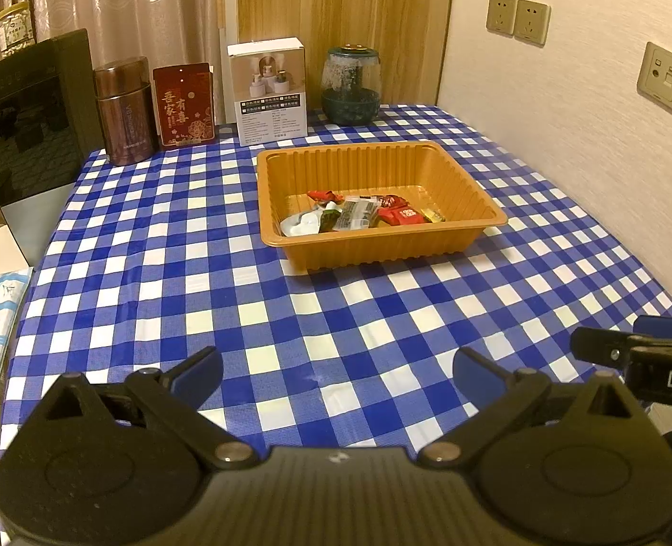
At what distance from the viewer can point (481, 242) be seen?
0.44m

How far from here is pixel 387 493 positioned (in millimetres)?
50

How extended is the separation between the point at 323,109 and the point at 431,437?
0.66 m

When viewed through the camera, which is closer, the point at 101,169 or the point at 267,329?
the point at 267,329

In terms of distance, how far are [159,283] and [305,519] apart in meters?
0.38

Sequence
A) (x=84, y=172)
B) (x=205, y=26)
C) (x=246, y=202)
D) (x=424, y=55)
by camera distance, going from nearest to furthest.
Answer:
1. (x=246, y=202)
2. (x=84, y=172)
3. (x=424, y=55)
4. (x=205, y=26)

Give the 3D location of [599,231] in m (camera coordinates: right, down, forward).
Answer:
(0.446, -0.067, 0.477)

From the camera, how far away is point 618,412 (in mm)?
64

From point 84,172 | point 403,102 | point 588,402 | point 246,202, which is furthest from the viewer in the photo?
point 403,102

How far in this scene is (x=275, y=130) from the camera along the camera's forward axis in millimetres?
627

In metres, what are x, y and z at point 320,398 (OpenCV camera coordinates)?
(-0.013, 0.105, 0.284)

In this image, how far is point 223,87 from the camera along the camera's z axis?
2.085 ft

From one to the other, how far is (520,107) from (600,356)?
640 mm

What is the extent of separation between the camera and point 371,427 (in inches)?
10.40

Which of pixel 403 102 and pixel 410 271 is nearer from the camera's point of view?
pixel 410 271

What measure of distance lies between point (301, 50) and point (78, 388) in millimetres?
623

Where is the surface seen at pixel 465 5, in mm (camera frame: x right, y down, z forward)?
(305, -627, 617)

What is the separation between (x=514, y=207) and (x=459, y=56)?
1.535 ft

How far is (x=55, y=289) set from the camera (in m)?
0.34

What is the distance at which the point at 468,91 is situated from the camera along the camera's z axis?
2.391ft

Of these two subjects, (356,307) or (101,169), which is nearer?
(356,307)

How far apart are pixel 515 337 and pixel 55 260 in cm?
57.4

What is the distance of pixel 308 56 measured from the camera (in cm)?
66.6
